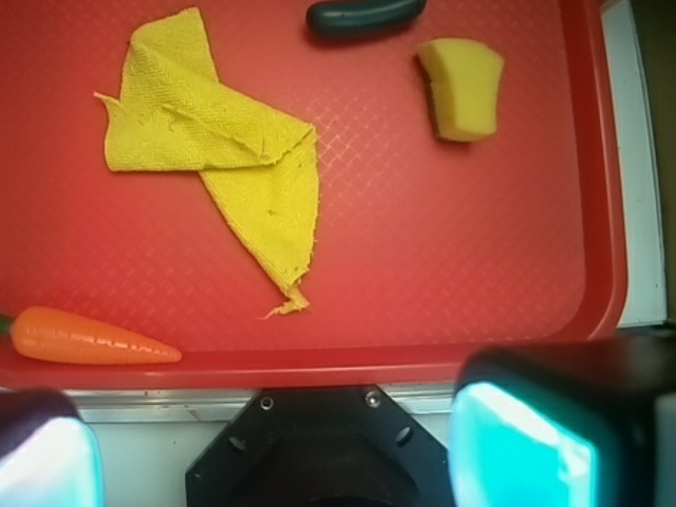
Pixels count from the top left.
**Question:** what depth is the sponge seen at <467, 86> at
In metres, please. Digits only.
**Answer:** 0.264

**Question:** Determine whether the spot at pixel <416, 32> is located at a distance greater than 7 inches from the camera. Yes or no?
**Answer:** Yes

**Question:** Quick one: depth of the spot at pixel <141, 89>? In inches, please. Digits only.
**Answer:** 10.4

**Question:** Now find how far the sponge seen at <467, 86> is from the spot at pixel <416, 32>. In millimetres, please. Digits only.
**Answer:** 60

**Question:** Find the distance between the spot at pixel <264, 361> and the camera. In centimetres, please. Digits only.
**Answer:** 26.8

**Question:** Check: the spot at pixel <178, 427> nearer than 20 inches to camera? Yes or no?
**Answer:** Yes

